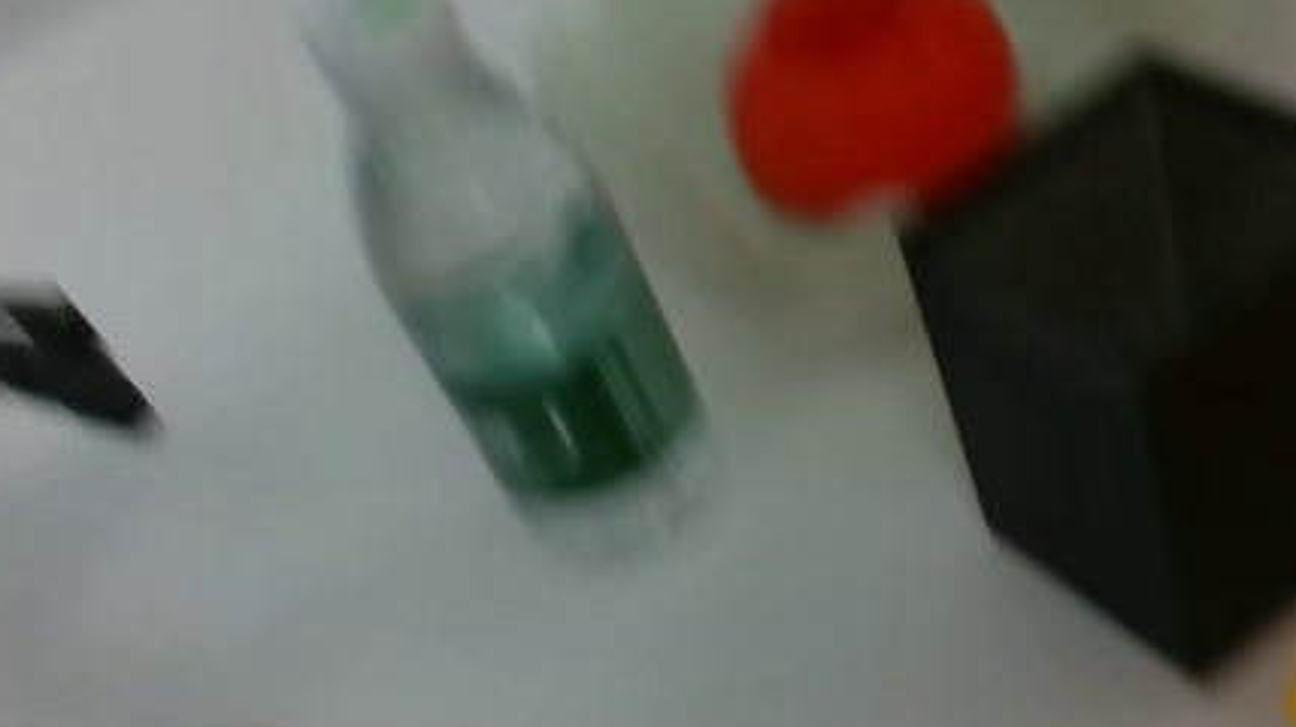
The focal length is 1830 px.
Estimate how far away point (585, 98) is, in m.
0.592
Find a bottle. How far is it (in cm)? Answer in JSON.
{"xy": [513, 307], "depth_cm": 42.0}
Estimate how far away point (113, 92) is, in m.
0.795
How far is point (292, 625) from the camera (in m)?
0.520
